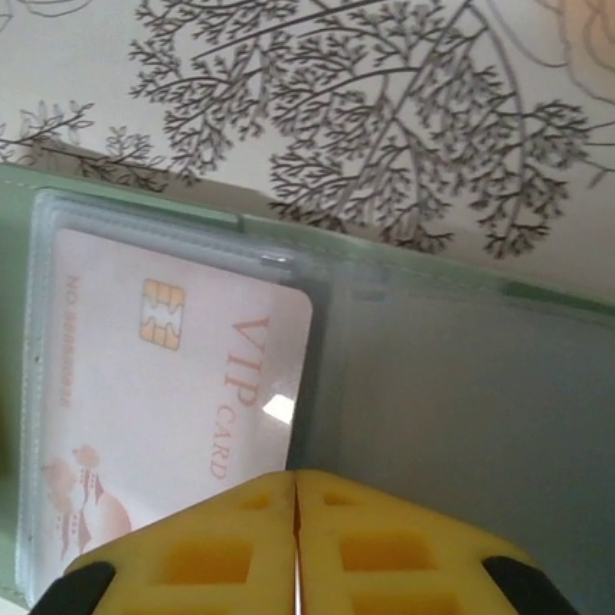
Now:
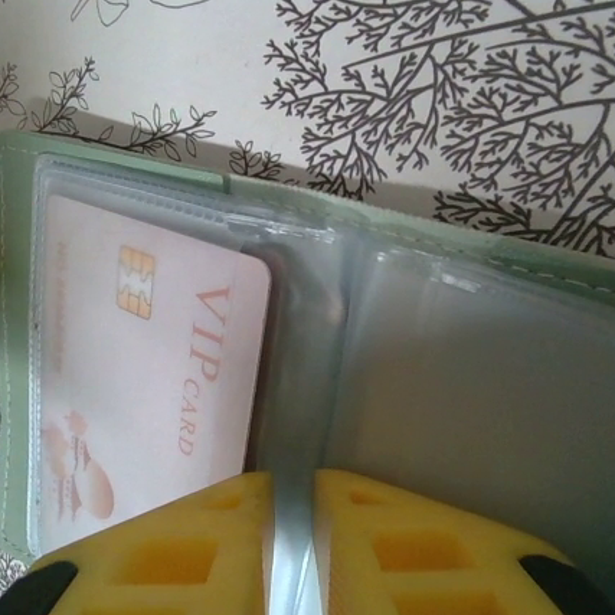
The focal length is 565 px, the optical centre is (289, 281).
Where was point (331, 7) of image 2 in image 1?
[179, 10]
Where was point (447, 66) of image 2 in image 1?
[270, 53]
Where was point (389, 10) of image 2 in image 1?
[224, 10]
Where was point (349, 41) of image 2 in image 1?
[195, 37]
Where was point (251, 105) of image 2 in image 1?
[121, 96]
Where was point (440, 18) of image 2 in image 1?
[262, 14]
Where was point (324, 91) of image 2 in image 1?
[179, 79]
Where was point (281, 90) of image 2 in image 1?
[145, 81]
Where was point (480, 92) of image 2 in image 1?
[296, 72]
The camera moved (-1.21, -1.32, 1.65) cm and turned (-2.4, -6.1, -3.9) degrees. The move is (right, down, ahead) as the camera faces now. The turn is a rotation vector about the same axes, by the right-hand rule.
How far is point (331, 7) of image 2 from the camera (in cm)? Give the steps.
In image 1: (179, 10)
Lens distortion: small
Without the rotation = (179, 10) rotated by (2.4, 6.1, 3.9) degrees = (258, -21)
Disparity in x = 258 - 331 = -73 px
Pixels from centre = 258 - 289 = -31 px
Depth = (focal length * move right - pixels from centre * move ahead) / disparity = (565 * (-1.21) - (-31) * 1.65) / (-73) = (-683.65 - (-51.15)) / (-73) = -632.5 / (-73) = 8.7 cm
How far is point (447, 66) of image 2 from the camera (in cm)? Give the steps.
In image 1: (270, 53)
Lens distortion: small
Without the rotation = (270, 53) rotated by (2.4, 6.1, 3.9) degrees = (347, 25)
Disparity in x = 347 - 447 = -100 px
Pixels from centre = 347 - 289 = 58 px
Depth = (focal length * move right - pixels from centre * move ahead) / disparity = (565 * (-1.21) - 58 * 1.65) / (-100) = (-683.65 - 95.7) / (-100) = -779.35 / (-100) = 7.8 cm
